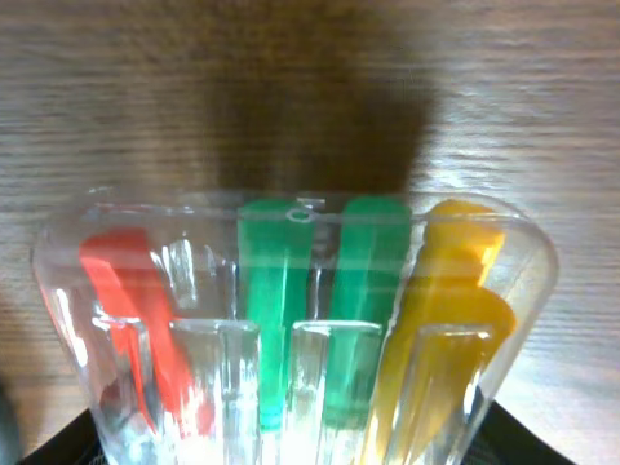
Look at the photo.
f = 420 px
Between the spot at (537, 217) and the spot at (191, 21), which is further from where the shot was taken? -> the spot at (537, 217)
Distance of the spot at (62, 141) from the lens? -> about 7.6 cm
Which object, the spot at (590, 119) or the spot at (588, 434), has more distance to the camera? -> the spot at (588, 434)
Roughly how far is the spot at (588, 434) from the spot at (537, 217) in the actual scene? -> about 10.1 cm
